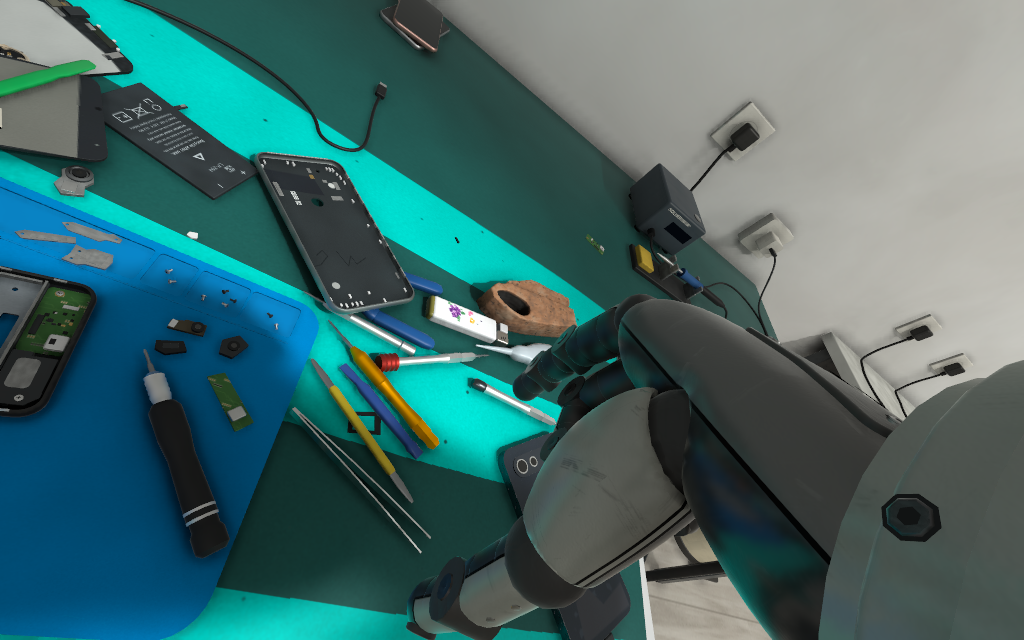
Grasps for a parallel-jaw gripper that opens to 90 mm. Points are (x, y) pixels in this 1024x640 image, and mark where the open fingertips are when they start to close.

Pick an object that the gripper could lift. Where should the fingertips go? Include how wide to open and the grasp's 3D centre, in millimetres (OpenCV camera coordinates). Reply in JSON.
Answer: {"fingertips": [[131, 465], [216, 436]], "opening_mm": 36, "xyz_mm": [-172, 67, 221]}

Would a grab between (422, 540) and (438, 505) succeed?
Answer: No

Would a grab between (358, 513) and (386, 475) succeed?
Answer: Yes

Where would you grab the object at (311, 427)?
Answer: [[339, 496], [374, 460]]

